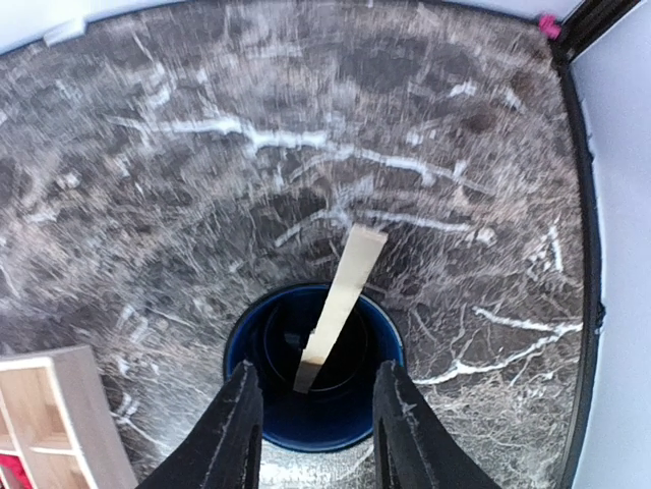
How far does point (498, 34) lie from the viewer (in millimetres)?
263

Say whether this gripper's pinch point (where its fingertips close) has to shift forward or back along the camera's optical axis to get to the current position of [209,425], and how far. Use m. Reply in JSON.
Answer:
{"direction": "back", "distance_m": 0.028}

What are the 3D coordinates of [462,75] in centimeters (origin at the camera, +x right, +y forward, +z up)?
(12.6, 25.8, 14.6)

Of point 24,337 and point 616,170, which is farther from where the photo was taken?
point 616,170

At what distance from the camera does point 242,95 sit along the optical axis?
0.843ft

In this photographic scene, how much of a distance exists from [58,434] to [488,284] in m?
0.400

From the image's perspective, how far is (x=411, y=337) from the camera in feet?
0.792

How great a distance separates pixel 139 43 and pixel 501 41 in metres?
0.345

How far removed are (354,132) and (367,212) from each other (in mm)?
62

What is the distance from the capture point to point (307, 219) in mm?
249

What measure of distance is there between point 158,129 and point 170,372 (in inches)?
7.59

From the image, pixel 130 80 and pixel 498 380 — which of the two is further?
pixel 130 80

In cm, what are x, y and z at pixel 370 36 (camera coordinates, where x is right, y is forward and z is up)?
(4.8, 26.2, 18.0)

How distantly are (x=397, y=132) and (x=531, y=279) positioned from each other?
6.29 inches

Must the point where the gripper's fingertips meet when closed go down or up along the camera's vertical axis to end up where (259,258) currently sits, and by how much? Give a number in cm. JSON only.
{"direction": "up", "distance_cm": 2.1}

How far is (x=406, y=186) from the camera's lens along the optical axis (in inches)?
9.86

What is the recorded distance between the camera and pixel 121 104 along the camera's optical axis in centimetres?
25.7

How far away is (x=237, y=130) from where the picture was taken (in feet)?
0.835

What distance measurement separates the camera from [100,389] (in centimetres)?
23.4

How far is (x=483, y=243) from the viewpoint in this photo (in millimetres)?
247

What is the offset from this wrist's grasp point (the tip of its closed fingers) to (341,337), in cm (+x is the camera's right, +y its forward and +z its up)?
(1.6, 15.1, -3.3)

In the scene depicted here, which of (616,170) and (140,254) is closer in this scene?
(140,254)

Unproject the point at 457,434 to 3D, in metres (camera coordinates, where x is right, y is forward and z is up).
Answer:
(0.113, 0.235, -0.150)

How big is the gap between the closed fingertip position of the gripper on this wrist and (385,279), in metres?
0.172

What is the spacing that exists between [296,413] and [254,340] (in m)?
0.051
